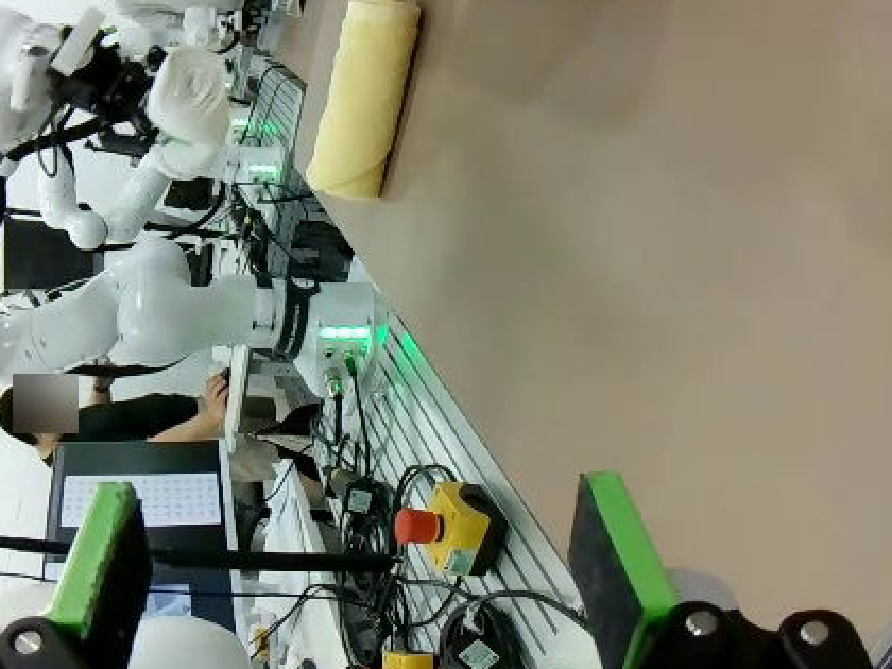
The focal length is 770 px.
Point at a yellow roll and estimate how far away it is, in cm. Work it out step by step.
Location: (372, 64)
Endpoints: (329, 87), (402, 104)
Apparent span = √((402 - 329)² + (104 - 87)²) = 75 px
True span ≈ 7.7 cm
Distance = focal length × true span / apparent span = 770 × 7.7 / 75 = 79.1 cm
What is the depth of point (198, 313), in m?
1.118
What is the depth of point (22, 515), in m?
3.370
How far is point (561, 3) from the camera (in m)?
0.499
